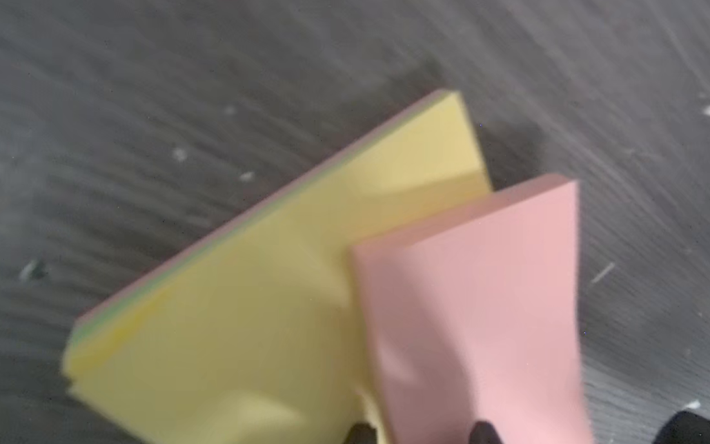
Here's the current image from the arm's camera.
Query: distance camera the surface at <180, 35>
A rough figure will do.
Result: Approximately 0.07 m.
Query: the depth at the surface at <207, 315>? A rough figure will do.
Result: 0.08 m, roughly.
Query: Calculate the distance from the surface at <461, 209> to the surface at <220, 355>. A rough figure will do.
Result: ~0.05 m
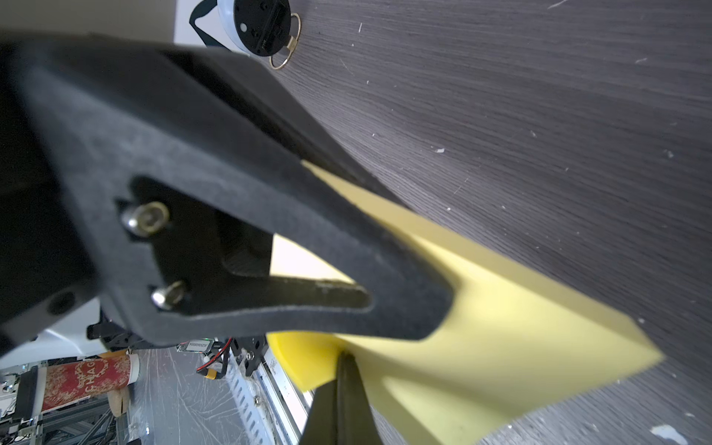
Query: distance camera the surface at <540, 81>
A rough figure will do.
Result: Approximately 0.17 m.
Query: the depth at the surface at <544, 224>? A rough figure will do.
Result: 0.16 m, roughly.
Query: Calculate the distance from the surface at <455, 167> to the surface at <540, 81>. A rough figure will do.
Result: ~0.07 m
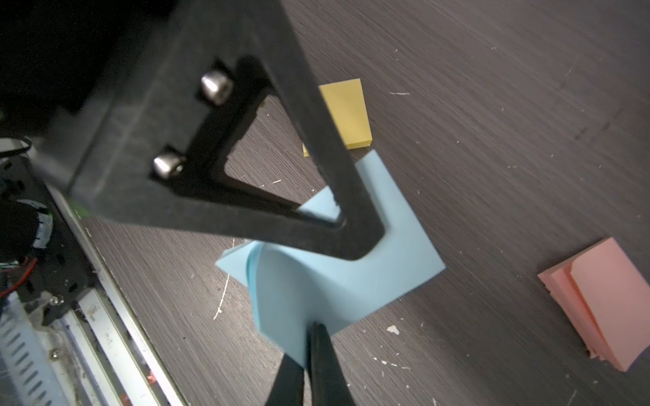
Query: distance camera the surface at <351, 293>
A rough figure will do.
Result: Approximately 0.09 m.
Query: the depth at the surface at <112, 357>? A rough figure will do.
Result: 0.23 m, roughly.
Query: Calculate the distance from the surface at <520, 109> to the surface at <351, 293>. A rough figure will do.
Result: ~0.30 m
